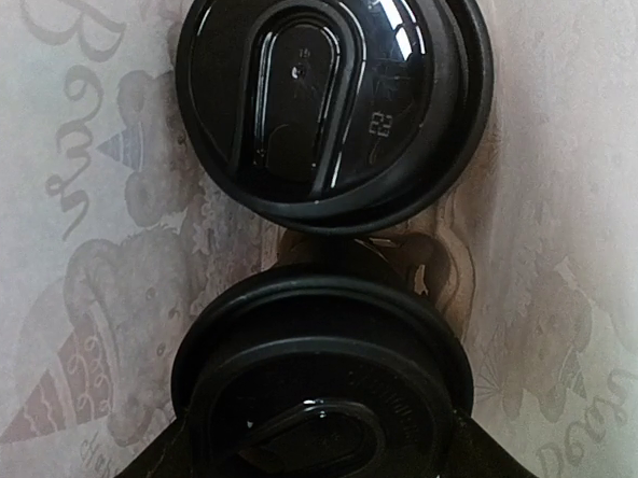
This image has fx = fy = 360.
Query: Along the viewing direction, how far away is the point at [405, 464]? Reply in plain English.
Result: The range from the camera to the point at [405, 464] is 6.5 cm.
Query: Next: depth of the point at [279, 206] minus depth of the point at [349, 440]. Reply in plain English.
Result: The additional distance from the camera to the point at [279, 206], beyond the point at [349, 440], is 2.0 cm.
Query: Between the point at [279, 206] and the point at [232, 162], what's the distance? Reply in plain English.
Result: The point at [279, 206] and the point at [232, 162] are 1.9 cm apart.
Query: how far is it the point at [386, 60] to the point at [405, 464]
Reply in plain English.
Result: Measured point to point, the point at [386, 60] and the point at [405, 464] are 9.3 cm apart.
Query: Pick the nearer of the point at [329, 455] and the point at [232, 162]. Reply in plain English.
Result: The nearer to the camera, of the point at [329, 455] and the point at [232, 162], is the point at [329, 455].
